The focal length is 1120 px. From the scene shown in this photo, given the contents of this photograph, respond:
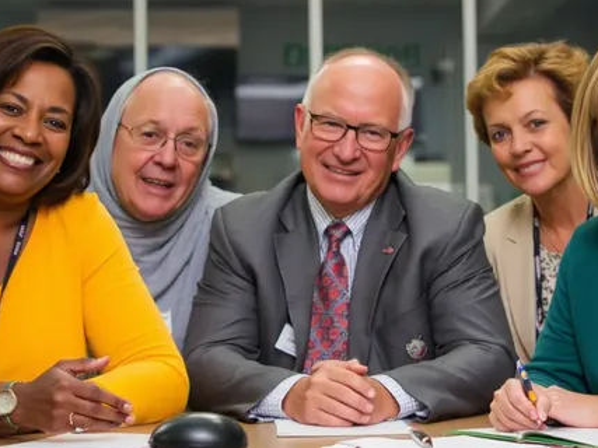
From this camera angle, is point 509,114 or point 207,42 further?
point 207,42

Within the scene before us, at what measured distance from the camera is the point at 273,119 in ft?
24.4

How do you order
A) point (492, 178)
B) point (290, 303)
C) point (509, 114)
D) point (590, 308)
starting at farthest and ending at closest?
point (492, 178), point (509, 114), point (290, 303), point (590, 308)

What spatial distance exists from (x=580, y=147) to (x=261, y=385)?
82cm

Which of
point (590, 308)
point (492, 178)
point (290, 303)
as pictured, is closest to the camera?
point (590, 308)

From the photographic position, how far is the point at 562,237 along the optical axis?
122 inches

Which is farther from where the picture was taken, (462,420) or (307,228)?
(307,228)

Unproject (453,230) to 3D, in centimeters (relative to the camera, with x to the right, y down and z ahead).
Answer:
(37, 2, 267)

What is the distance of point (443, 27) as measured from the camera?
24.0ft

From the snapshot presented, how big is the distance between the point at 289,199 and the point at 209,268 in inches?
10.6

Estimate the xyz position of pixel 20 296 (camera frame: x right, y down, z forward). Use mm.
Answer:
(-573, 148, 2321)

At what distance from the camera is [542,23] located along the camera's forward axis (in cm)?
731

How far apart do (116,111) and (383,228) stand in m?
0.95

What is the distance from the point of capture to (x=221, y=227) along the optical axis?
2.78m

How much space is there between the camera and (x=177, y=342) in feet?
10.0

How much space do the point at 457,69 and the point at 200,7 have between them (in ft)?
5.72

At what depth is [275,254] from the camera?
8.83ft

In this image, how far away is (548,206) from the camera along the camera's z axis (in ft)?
10.3

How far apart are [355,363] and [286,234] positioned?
553mm

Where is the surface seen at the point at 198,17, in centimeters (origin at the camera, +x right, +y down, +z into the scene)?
(-67, -137, 745)

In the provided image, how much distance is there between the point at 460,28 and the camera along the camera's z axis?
7296 mm

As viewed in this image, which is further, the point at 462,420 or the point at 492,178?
the point at 492,178

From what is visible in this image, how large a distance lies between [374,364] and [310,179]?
1.65ft
